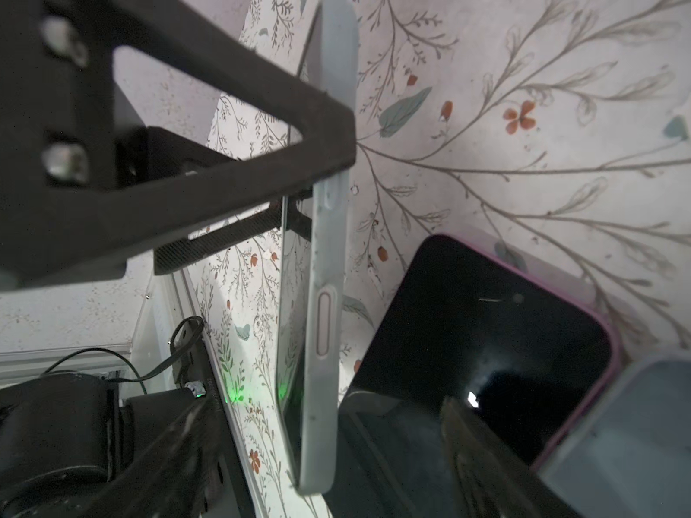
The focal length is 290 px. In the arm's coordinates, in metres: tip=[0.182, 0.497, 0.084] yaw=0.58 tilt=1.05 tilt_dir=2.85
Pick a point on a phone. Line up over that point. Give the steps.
Phone: at (313, 222)
Going straight down, the gripper lands at: (413, 395)
Gap right in the picture ≈ 0.016 m, after correcting for the viewing angle (in raw pixels, the point is left of the landing spot)
Gap up in the picture ≈ 0.054 m
Picture right, in the arm's axes = (cos(yaw), sin(yaw)) = (cos(0.58), sin(0.58)) = (0.836, 0.548)
Picture up, in the arm's axes = (-sin(yaw), cos(yaw)) = (-0.548, 0.836)
Move = gap right · picture right + gap up · picture up = 0.016 · (0.836, 0.548) + 0.054 · (-0.548, 0.836) = (-0.016, 0.054) m
New position = tip + move = (0.182, 0.497) + (-0.016, 0.054) = (0.166, 0.551) m
Distance to move = √((-0.016)² + 0.054²) = 0.056 m
Lined up to begin with (within 0.02 m)? 0.056 ≥ 0.02, so no
